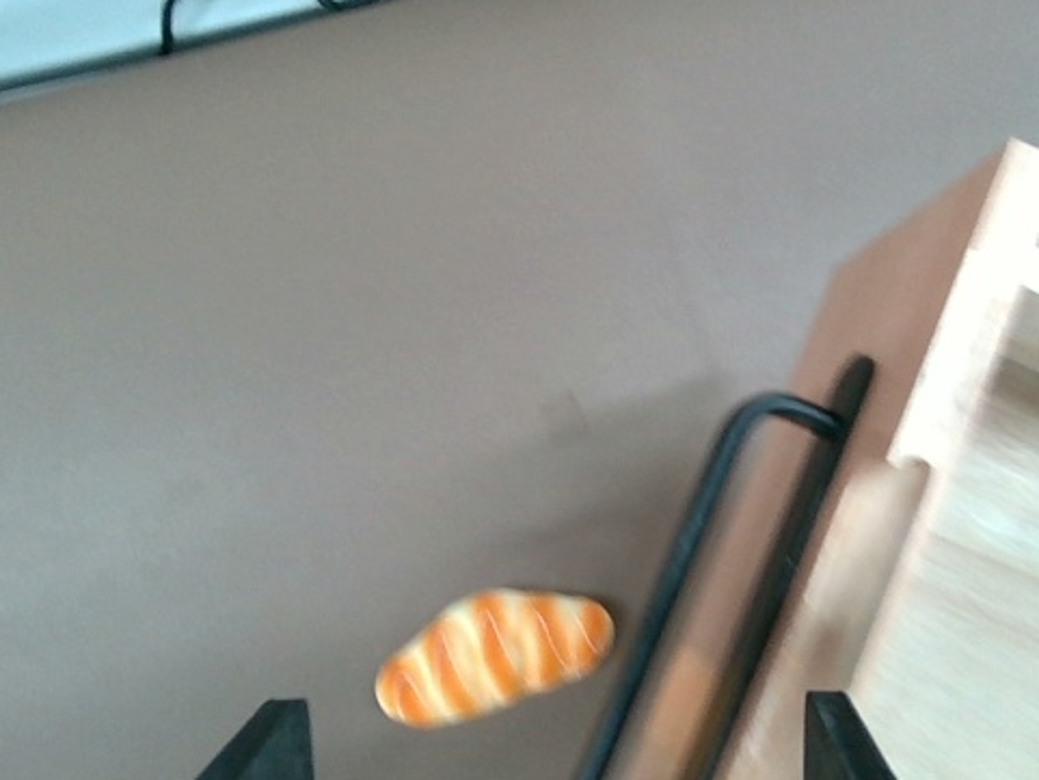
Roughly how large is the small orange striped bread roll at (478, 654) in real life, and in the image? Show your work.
Real span ≈ 13.4 cm
Opposite edges: (376, 692), (606, 608)
Span in pixels = √((606 − 376)² + (692 − 608)²) = 245 px
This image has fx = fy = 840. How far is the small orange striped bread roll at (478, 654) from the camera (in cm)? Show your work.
Depth = focal length × real span ÷ span in pixels = 840 × 13.4 ÷ 245 = 45.9 cm
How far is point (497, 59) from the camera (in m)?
0.508
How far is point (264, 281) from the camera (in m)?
0.488
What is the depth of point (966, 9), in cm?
53.3
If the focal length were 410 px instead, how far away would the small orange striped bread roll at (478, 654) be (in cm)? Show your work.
Depth = focal length × real span ÷ span in pixels = 410 × 13.4 ÷ 245 = 22.4 cm
